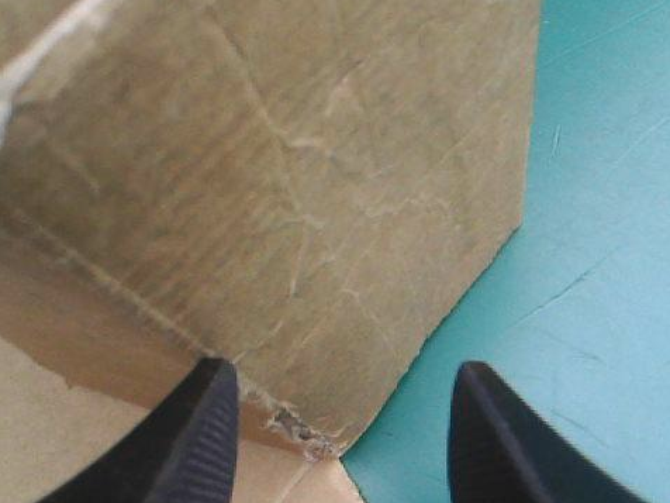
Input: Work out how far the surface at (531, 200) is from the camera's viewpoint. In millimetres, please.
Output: 243 millimetres
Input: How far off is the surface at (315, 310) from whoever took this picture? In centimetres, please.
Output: 15 centimetres
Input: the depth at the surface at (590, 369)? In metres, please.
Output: 0.22 metres
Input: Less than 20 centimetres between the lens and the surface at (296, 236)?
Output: yes
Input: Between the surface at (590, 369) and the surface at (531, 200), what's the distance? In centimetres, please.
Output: 6 centimetres
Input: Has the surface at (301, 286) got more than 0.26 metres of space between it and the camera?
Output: no
